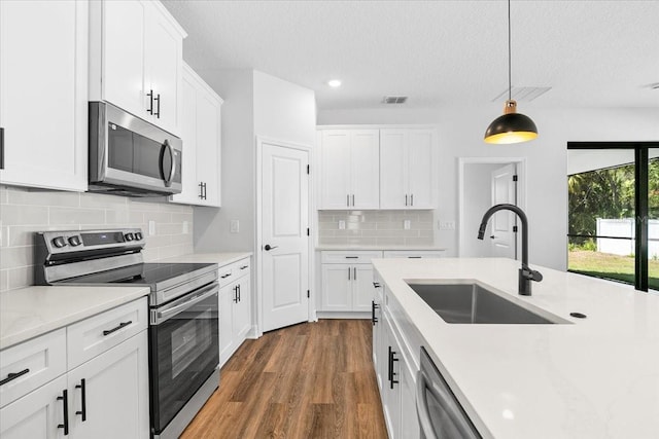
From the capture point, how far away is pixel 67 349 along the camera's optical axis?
1.19 m

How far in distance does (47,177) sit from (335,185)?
11.3 feet

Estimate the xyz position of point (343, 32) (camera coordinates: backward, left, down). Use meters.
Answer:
(-2.96, -0.12, -1.57)

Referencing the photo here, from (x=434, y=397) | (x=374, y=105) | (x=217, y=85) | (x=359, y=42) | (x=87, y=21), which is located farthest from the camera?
(x=374, y=105)

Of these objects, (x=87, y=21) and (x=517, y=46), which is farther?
(x=517, y=46)

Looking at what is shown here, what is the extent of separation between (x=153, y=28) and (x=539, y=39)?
120 inches

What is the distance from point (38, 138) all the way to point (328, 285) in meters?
3.34

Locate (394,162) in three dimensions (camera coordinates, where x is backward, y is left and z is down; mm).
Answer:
(-4613, -852, -738)

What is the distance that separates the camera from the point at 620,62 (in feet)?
11.5

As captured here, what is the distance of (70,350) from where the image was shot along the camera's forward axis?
1.20m

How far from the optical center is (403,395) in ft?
4.43

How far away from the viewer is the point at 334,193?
4.67 m

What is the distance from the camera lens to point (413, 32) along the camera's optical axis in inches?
117

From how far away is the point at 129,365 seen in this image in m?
1.53

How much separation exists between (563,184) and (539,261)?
1.13 meters

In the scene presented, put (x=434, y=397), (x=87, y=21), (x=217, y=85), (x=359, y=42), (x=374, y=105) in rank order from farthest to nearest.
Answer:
(x=374, y=105) > (x=217, y=85) > (x=359, y=42) > (x=87, y=21) > (x=434, y=397)

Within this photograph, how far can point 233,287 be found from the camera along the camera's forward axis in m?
3.02

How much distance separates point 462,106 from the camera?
485 cm

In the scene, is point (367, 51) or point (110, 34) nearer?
point (110, 34)

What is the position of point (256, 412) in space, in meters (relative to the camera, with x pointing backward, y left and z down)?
(-2.21, 0.45, 1.21)

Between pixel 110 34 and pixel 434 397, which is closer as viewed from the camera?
pixel 434 397

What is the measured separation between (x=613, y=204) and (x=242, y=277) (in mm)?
5312

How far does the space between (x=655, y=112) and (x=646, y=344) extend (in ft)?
19.1
